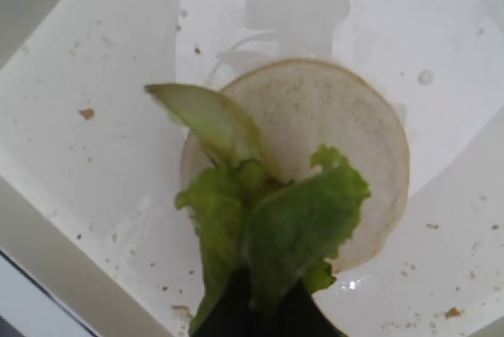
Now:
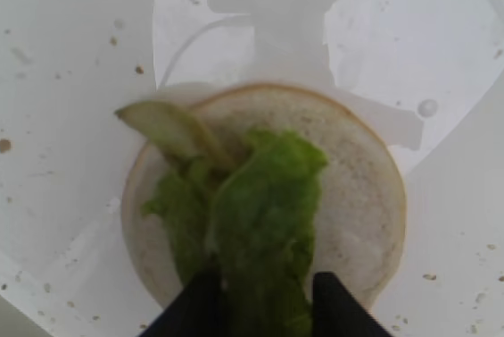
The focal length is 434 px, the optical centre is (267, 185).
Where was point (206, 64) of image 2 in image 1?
[249, 46]
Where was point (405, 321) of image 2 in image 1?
[412, 267]
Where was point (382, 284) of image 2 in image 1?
[391, 226]
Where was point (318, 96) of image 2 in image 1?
[337, 69]
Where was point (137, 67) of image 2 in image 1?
[196, 48]
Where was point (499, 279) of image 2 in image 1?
[492, 227]
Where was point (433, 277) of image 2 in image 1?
[435, 226]
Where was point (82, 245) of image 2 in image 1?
[144, 198]
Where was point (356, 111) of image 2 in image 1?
[367, 81]
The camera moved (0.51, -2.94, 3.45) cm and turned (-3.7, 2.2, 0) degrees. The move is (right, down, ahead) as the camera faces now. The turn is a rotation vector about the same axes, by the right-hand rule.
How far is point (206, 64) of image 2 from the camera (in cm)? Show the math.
In image 1: (249, 46)
Lens distortion: small
Corrected for the turn = (249, 46) rotated by (3.7, -2.2, 0) degrees = (232, 14)
Shift in y = 14 − 64 = -50 px
Pixels from centre = 14 − 185 = -171 px
Depth = (focal length × move down − pixels from centre × move ahead) ÷ shift = (434 × (-2.94) − (-171) × 3.45) ÷ (-50) = (-1275.96 − (-589.95)) ÷ (-50) = -686.01 ÷ (-50) = 13.7 cm
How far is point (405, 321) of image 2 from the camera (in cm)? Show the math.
In image 1: (412, 267)
Lens distortion: small
Corrected for the turn = (412, 267) rotated by (3.7, -2.2, 0) degrees = (392, 237)
Shift in y = 237 − 321 = -84 px
Pixels from centre = 237 − 185 = 52 px
Depth = (focal length × move down − pixels from centre × move ahead) ÷ shift = (434 × (-2.94) − 52 × 3.45) ÷ (-84) = (-1275.96 − 179.4) ÷ (-84) = -1455.36 ÷ (-84) = 17.3 cm
